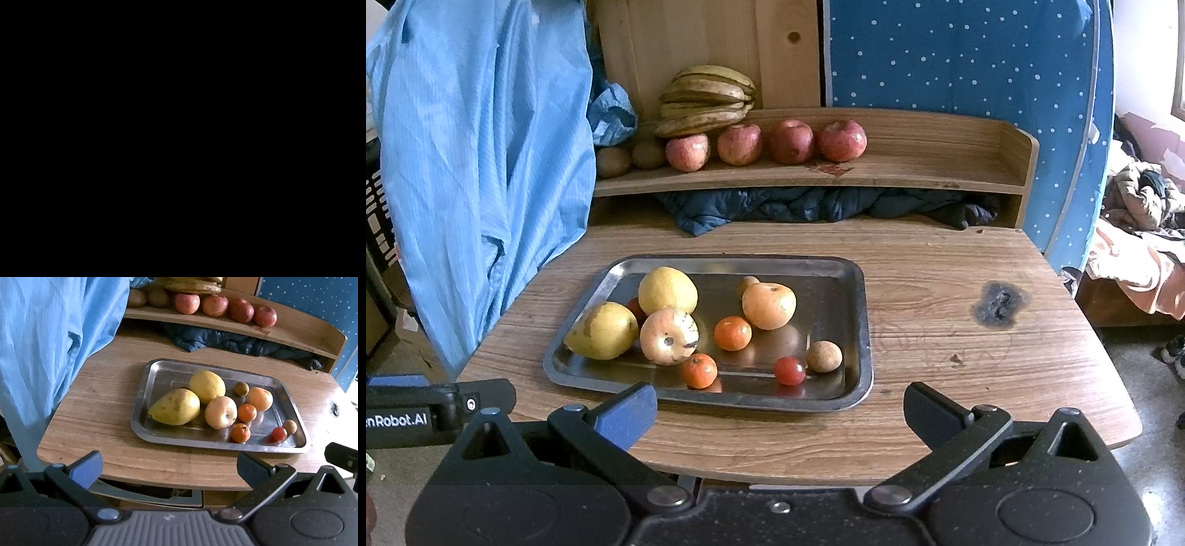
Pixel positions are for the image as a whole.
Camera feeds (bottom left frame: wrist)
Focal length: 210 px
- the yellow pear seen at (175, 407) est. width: 0.07 m
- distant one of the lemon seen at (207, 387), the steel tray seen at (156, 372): the steel tray
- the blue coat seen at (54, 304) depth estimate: 0.25 m
